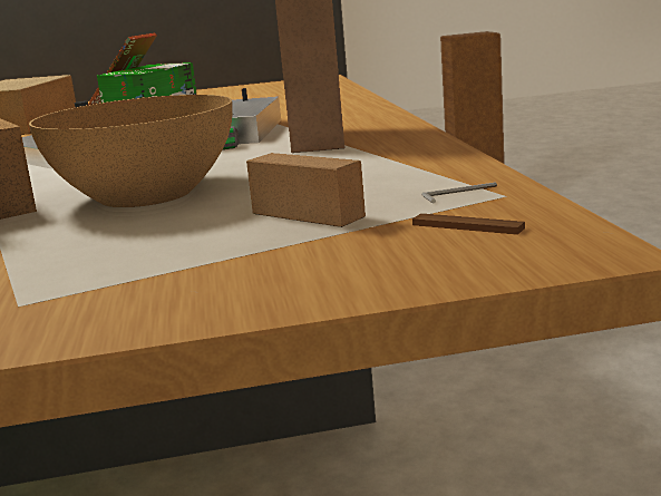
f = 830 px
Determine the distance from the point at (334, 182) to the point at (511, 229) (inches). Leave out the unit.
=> 4.8
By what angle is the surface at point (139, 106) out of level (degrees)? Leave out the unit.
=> 84
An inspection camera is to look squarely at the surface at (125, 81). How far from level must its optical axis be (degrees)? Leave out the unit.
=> 0
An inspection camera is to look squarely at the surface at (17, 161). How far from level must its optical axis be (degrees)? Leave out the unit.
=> 0
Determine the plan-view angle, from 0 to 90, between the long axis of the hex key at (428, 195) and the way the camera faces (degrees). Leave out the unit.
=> 79
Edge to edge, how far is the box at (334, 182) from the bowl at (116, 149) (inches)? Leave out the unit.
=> 2.2
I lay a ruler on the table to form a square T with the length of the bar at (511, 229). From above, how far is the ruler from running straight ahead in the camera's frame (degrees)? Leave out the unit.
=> 32
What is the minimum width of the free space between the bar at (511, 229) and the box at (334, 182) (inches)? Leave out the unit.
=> 1.6
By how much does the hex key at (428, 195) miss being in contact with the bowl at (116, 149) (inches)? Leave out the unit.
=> 6.7
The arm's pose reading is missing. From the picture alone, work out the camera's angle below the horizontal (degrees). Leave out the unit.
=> 18
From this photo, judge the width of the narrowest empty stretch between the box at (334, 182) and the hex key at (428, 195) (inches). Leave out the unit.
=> 2.1
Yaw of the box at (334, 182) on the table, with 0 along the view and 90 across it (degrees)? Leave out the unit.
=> 49
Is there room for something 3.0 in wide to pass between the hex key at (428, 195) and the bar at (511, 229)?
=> no
